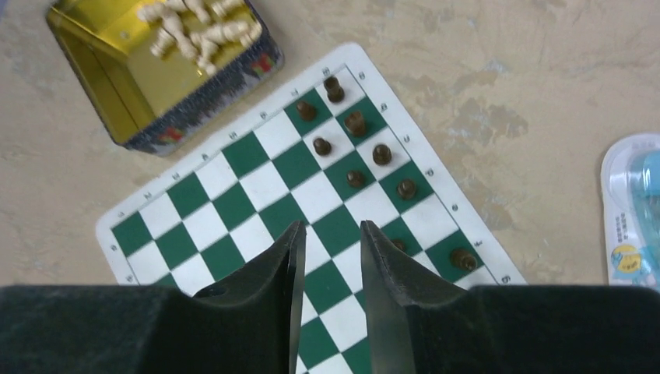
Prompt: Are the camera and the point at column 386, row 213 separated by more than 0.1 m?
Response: yes

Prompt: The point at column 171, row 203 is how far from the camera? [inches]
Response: 13.5 in

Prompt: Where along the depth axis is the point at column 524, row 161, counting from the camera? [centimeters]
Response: 29.1 cm

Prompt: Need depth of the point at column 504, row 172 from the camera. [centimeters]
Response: 29.3 cm

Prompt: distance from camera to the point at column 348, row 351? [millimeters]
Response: 301 mm

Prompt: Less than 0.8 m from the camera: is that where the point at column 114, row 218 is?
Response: yes

